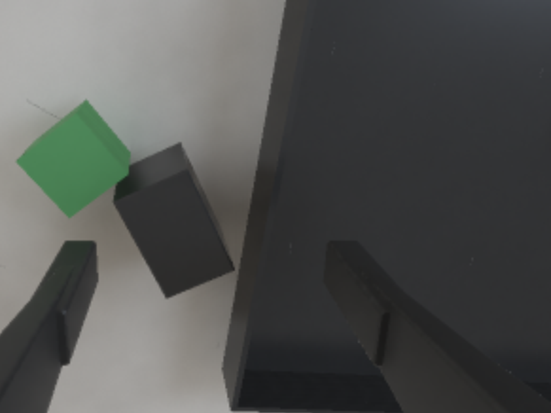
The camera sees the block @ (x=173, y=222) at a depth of sixteen centimetres.
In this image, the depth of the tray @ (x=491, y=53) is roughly twenty centimetres.
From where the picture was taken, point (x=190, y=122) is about eighteen centimetres away.
